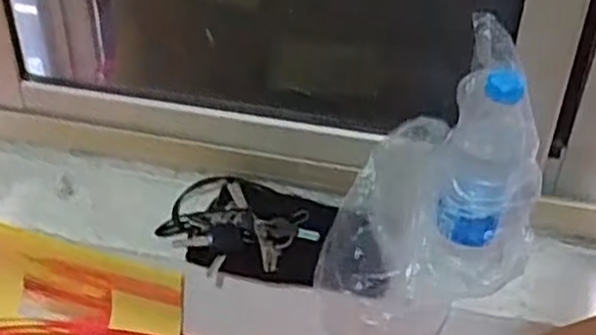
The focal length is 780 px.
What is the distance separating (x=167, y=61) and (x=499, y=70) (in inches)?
31.23

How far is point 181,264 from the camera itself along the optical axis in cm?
78.8

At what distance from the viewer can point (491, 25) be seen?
63.3 centimetres

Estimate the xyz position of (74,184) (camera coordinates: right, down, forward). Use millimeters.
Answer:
(-248, 19, 865)

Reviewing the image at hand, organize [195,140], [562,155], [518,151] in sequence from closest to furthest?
[518,151] < [562,155] < [195,140]

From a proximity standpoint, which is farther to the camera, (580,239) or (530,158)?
(580,239)

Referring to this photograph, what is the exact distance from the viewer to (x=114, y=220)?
0.808 metres

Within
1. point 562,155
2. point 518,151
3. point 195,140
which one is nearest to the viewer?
point 518,151

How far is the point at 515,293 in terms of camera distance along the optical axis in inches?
28.66

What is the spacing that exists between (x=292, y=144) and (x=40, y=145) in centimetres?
30.0

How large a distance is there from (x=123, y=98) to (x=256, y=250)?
22.0 cm

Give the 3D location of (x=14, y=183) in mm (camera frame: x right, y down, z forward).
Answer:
(-317, 18, 872)

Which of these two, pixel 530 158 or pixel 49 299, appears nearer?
pixel 530 158

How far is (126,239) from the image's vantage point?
0.790 metres

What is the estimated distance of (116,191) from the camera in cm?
85.2

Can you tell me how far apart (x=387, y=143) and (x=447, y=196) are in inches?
3.72

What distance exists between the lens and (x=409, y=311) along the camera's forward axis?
678 millimetres

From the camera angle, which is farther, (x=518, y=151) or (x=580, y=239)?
(x=580, y=239)

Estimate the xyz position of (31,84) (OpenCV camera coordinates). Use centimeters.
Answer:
(-29.0, -9.0, 85.8)

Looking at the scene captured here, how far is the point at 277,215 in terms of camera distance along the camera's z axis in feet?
2.571

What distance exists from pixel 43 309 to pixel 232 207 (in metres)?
0.264

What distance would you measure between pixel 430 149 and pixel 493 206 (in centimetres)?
8.9

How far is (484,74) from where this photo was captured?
617 millimetres
